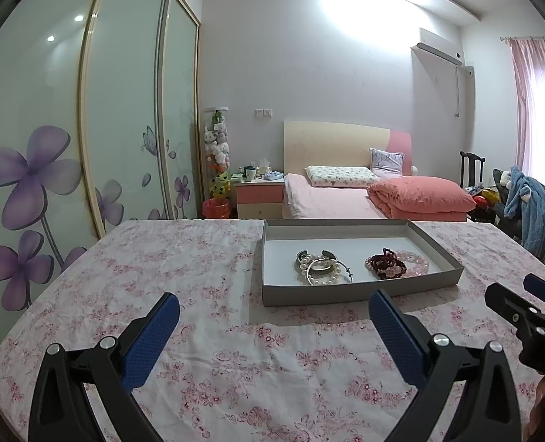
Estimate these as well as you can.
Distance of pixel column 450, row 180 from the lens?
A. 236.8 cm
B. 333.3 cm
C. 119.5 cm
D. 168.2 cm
A. 236.8 cm
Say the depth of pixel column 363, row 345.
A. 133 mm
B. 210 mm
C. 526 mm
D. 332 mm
B. 210 mm
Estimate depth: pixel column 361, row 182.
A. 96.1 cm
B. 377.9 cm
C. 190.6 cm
C. 190.6 cm
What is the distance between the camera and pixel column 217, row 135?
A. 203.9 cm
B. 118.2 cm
A. 203.9 cm
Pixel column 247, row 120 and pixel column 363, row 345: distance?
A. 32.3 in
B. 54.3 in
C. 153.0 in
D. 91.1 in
D. 91.1 in
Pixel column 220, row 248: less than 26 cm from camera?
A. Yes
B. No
B. No
